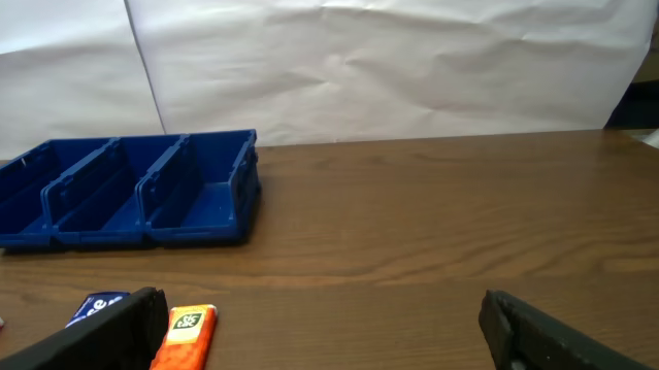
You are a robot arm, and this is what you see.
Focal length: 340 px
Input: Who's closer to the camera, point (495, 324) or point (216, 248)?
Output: point (495, 324)
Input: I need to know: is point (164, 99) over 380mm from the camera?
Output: yes
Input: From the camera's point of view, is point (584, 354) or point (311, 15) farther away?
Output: point (311, 15)
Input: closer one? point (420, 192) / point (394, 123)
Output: point (420, 192)
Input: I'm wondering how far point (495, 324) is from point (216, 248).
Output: about 335mm
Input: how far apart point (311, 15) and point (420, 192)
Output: about 300mm
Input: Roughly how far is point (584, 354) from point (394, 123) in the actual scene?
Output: about 557mm
